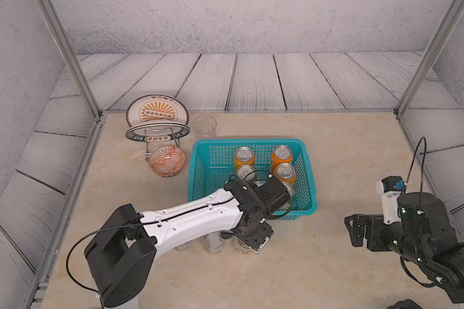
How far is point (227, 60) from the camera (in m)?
1.094
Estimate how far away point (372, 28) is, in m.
1.009
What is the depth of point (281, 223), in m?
0.934
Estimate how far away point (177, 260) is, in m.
0.877
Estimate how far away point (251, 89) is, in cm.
118.6
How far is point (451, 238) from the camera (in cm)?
51.4
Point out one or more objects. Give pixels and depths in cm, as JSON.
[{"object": "metal wire plate rack", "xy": [145, 134], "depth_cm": 102.1}, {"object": "clear drinking glass", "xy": [204, 125], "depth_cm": 113.5}, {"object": "green rimmed flat plate", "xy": [152, 131], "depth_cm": 100.9}, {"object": "upright plate with sunburst", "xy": [150, 108], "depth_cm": 103.1}, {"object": "orange patterned bowl", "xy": [167, 161], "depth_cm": 107.5}]
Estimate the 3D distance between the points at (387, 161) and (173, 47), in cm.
81.3
